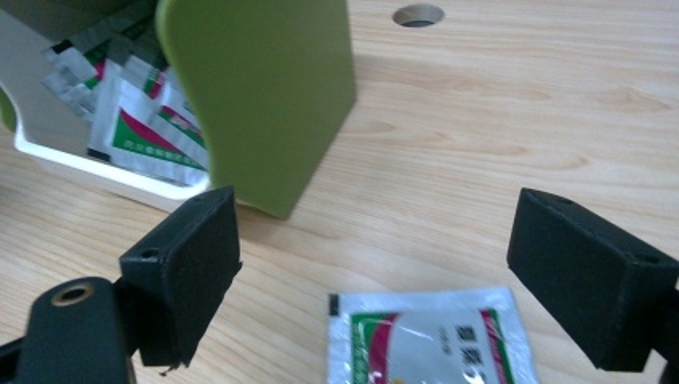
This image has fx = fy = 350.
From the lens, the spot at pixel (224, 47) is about 0.126 metres away.
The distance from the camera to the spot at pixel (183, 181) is 0.173 metres.
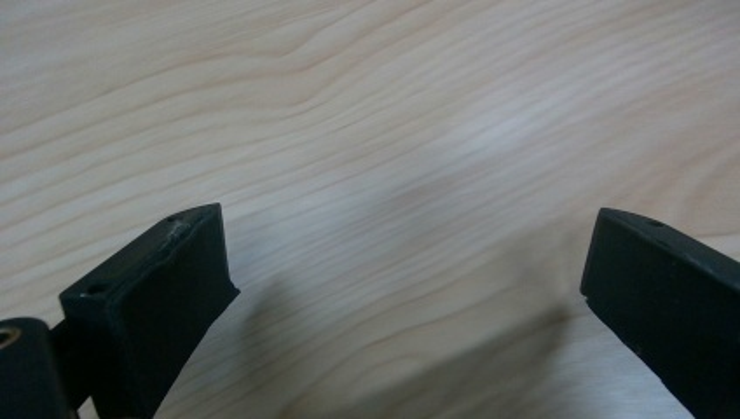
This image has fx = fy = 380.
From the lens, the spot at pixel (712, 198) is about 0.113 metres away.
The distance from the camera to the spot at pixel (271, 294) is 0.109 metres.
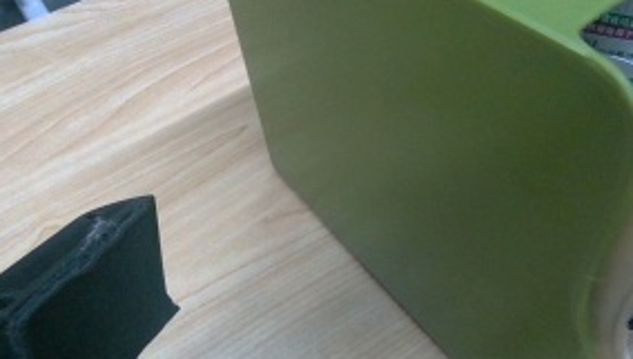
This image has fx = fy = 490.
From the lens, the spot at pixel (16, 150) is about 0.260 metres away.
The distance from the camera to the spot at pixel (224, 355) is 0.176 metres.
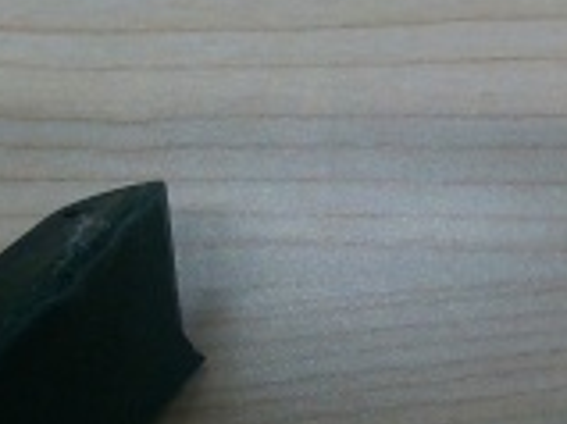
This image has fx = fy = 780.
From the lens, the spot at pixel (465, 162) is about 0.111 metres away.
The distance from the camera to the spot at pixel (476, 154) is 0.111 metres.
